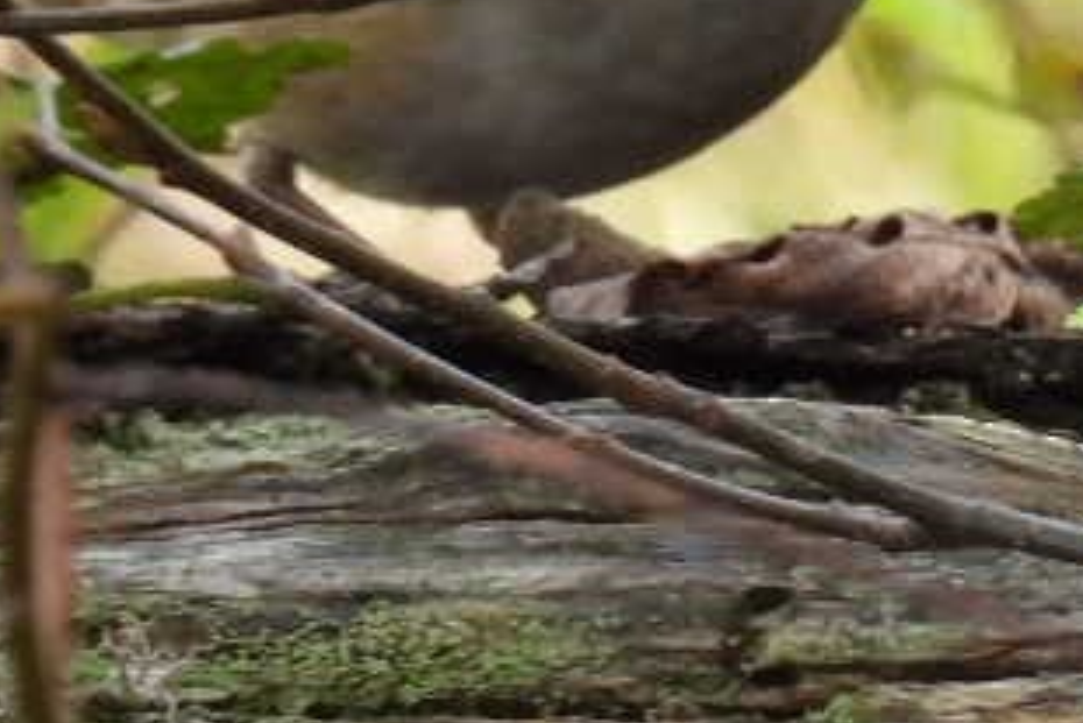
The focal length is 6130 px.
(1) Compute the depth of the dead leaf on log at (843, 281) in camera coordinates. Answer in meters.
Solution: 0.645m
